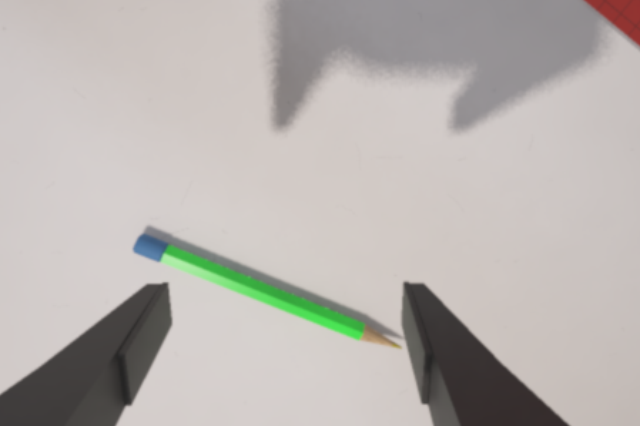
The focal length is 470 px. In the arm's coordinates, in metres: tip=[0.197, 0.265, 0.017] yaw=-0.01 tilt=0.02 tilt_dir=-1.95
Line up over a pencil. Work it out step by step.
Pencil: pixel (257, 289)
Where the gripper would land: (302, 195)
Gap right in the image ≈ -0.020 m
Gap up in the image ≈ -0.042 m
Image right, in the arm's axes = (cos(yaw), sin(yaw)) = (cos(-0.01), sin(-0.01)) = (1.000, -0.010)
Image up, in the arm's axes = (-sin(yaw), cos(yaw)) = (0.010, 1.000)
Move = gap right × image right + gap up × image up = -0.020 × (1.000, -0.010) + (-0.042) × (0.010, 1.000) = (-0.020, -0.042) m
New position = tip + move = (0.197, 0.265) + (-0.020, -0.042) = (0.177, 0.223) m
Length of the move = √((-0.020)² + (-0.042)²) = 0.047 m
Lined up before moving (within 0.02 m)? 0.047 ≥ 0.02, so no
